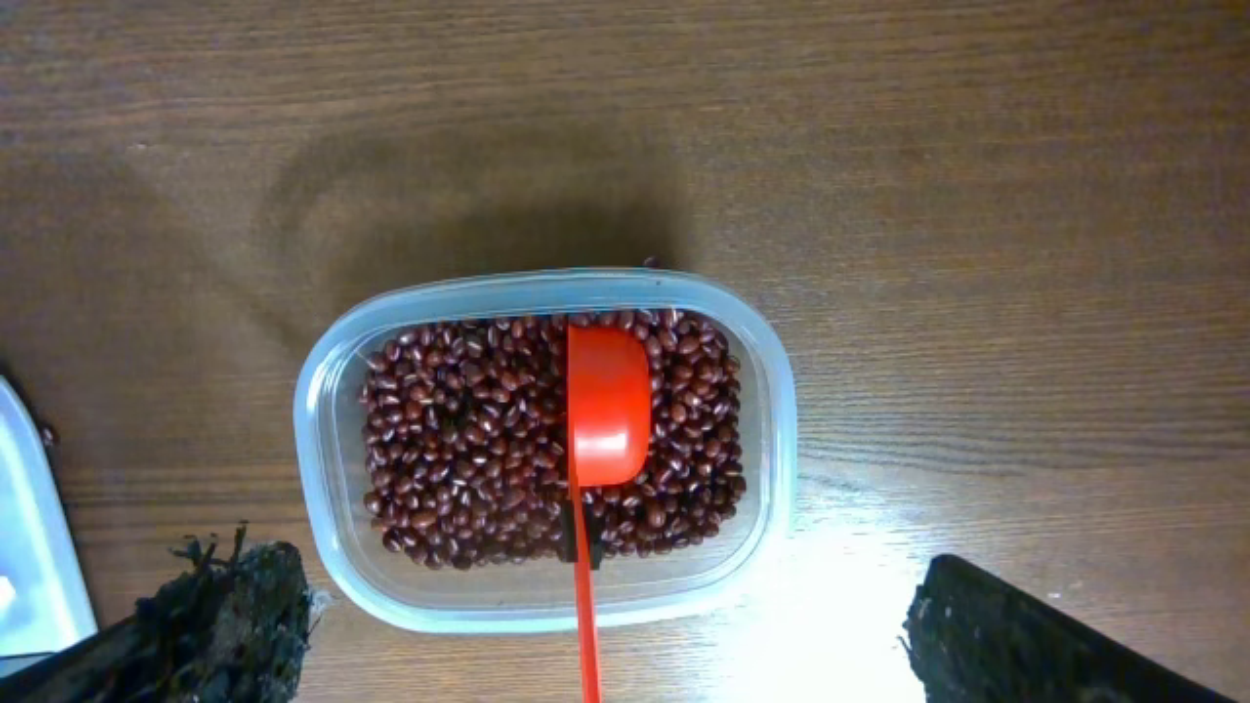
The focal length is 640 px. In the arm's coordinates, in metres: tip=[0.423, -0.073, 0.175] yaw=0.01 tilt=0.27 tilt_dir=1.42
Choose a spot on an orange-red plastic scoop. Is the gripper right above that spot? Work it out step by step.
Orange-red plastic scoop: pixel (610, 373)
Going straight down, the gripper lands at: (605, 403)
Gap right in the image ≈ 0.001 m
Gap up in the image ≈ 0.009 m
Image right, in the arm's axes = (cos(yaw), sin(yaw)) = (cos(0.01), sin(0.01)) = (1.000, 0.010)
Image up, in the arm's axes = (-sin(yaw), cos(yaw)) = (-0.010, 1.000)
Move = gap right * image right + gap up * image up = 0.001 * (1.000, 0.010) + 0.009 * (-0.010, 1.000) = (0.001, 0.009) m
Goal = tip + move = (0.423, -0.073) + (0.001, 0.009) = (0.424, -0.064) m
Distance to move = sqrt(0.001^2 + 0.009^2) = 0.009 m
Lined up (within 0.02 m)? 0.009 < 0.02, so yes
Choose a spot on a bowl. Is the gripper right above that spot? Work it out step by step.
Bowl: pixel (500, 598)
Going straight down, the gripper lands at: (605, 403)
Gap right in the image ≈ -0.038 m
Gap up in the image ≈ -0.074 m
Image right, in the arm's axes = (cos(yaw), sin(yaw)) = (cos(0.01), sin(0.01)) = (1.000, 0.010)
Image up, in the arm's axes = (-sin(yaw), cos(yaw)) = (-0.010, 1.000)
Move = gap right * image right + gap up * image up = -0.038 * (1.000, 0.010) + (-0.074) * (-0.010, 1.000) = (-0.037, -0.074) m
Goal = tip + move = (0.423, -0.073) + (-0.037, -0.074) = (0.386, -0.147) m
Distance to move = sqrt((-0.037)^2 + (-0.074)^2) = 0.083 m
Lined up (within 0.02 m)? 0.083 >= 0.02, so no
